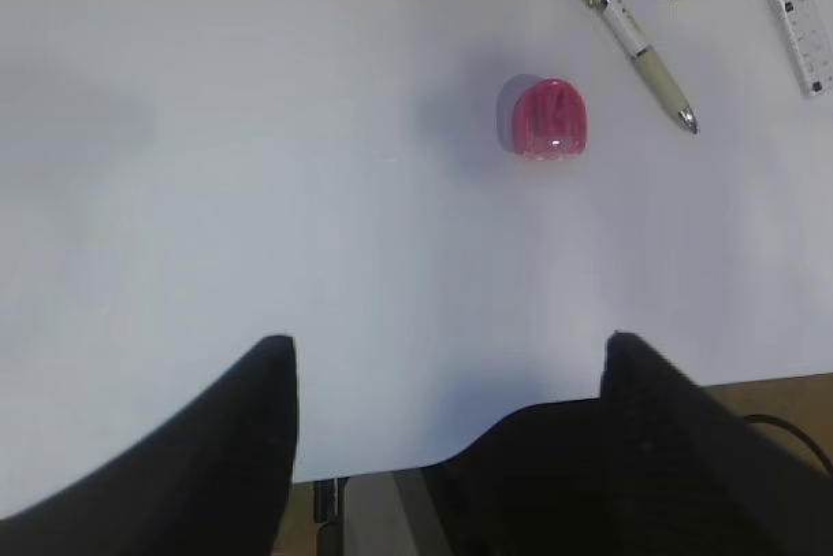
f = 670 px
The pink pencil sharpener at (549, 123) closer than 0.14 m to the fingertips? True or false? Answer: false
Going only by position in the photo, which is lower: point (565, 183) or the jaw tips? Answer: the jaw tips
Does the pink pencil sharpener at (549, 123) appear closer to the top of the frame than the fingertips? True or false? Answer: true
